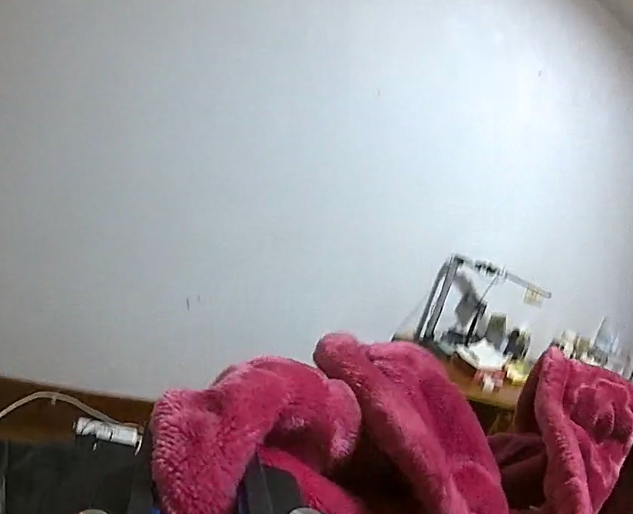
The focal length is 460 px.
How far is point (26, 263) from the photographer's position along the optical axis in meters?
1.441

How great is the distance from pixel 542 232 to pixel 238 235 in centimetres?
153.0

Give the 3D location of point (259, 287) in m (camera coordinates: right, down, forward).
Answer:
(-0.217, 0.114, 1.756)

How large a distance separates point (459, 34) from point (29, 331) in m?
2.143

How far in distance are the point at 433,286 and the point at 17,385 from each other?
1808mm

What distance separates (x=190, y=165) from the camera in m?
1.561

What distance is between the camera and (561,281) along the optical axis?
230.6 centimetres

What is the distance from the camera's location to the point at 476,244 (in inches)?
80.33

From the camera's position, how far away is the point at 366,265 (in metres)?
1.879

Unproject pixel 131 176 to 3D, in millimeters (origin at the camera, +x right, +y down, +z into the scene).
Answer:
(-626, -290, 1503)

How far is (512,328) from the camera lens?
7.369ft

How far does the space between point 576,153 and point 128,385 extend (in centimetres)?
245.1

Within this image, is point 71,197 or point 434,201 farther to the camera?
point 434,201

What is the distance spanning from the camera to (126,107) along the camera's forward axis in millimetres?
1439

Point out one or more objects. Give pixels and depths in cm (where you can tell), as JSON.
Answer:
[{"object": "fluffy magenta fleece garment", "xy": [394, 462], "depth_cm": 13.1}, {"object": "white cable", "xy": [38, 395]}]

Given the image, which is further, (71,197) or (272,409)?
(71,197)

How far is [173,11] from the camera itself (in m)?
1.410
